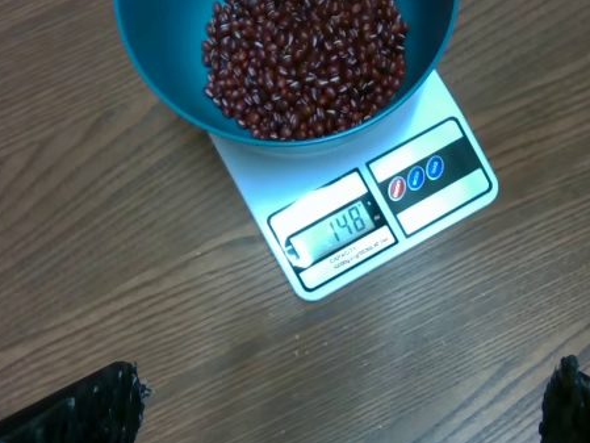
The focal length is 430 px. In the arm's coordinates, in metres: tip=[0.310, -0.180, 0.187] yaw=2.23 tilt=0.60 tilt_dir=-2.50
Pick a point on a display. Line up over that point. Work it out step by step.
Display: at (350, 222)
Where the gripper would land: (344, 326)
Offset right in the image: about 0.003 m
Offset up in the image: about 0.067 m
Image right, in the arm's axes = (cos(yaw), sin(yaw)) = (cos(2.23), sin(2.23)) = (-0.612, 0.790)
Image up, in the arm's axes = (-sin(yaw), cos(yaw)) = (-0.790, -0.612)
Move = offset right * image right + offset up * image up = 0.003 * (-0.612, 0.790) + 0.067 * (-0.790, -0.612) = (-0.055, -0.039) m
Goal = tip + move = (0.310, -0.180) + (-0.055, -0.039) = (0.255, -0.219) m
Length of the move = sqrt((-0.055)^2 + (-0.039)^2) = 0.067 m
Already lined up (within 0.02 m)? 0.067 >= 0.02, so no
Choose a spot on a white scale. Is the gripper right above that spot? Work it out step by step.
White scale: at (352, 196)
Where the gripper would land: (344, 326)
Offset right in the image: about 0.004 m
Offset up in the image: about 0.084 m
Image right, in the arm's axes = (cos(yaw), sin(yaw)) = (cos(2.23), sin(2.23)) = (-0.612, 0.790)
Image up, in the arm's axes = (-sin(yaw), cos(yaw)) = (-0.790, -0.612)
Move = offset right * image right + offset up * image up = 0.004 * (-0.612, 0.790) + 0.084 * (-0.790, -0.612) = (-0.069, -0.048) m
Goal = tip + move = (0.310, -0.180) + (-0.069, -0.048) = (0.241, -0.228) m
Length of the move = sqrt((-0.069)^2 + (-0.048)^2) = 0.084 m
Lined up (within 0.02 m)? 0.084 >= 0.02, so no
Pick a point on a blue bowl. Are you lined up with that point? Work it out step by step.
Blue bowl: at (159, 23)
Where the gripper would land: (344, 326)
Offset right in the image: about -0.102 m
Offset up in the image: about 0.165 m
Image right, in the arm's axes = (cos(yaw), sin(yaw)) = (cos(2.23), sin(2.23)) = (-0.612, 0.790)
Image up, in the arm's axes = (-sin(yaw), cos(yaw)) = (-0.790, -0.612)
Move = offset right * image right + offset up * image up = -0.102 * (-0.612, 0.790) + 0.165 * (-0.790, -0.612) = (-0.068, -0.182) m
Goal = tip + move = (0.310, -0.180) + (-0.068, -0.182) = (0.242, -0.362) m
Length of the move = sqrt((-0.068)^2 + (-0.182)^2) = 0.194 m
Lined up (within 0.02 m)? 0.194 >= 0.02, so no
